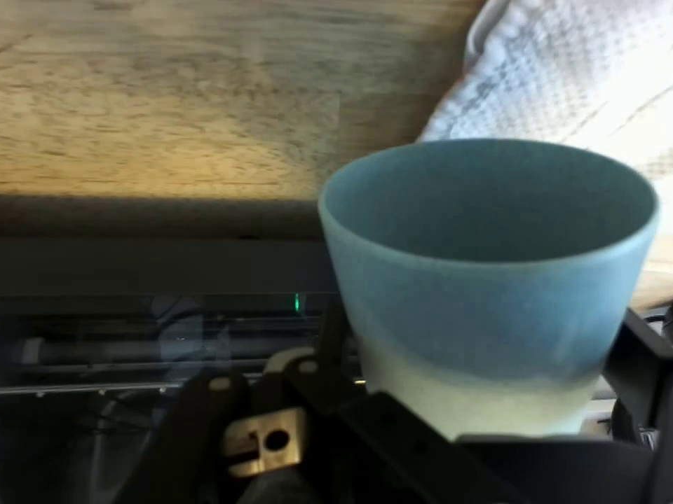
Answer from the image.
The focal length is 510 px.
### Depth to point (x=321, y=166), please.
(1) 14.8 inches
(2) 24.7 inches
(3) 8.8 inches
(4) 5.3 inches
3

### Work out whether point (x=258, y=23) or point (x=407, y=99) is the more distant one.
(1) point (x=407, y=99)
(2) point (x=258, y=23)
1

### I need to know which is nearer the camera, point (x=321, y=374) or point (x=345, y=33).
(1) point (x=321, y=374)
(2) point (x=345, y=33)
1

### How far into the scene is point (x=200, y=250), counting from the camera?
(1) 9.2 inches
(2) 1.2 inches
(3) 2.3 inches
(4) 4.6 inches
1

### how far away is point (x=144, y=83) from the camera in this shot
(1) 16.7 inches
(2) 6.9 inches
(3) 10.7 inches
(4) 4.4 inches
2

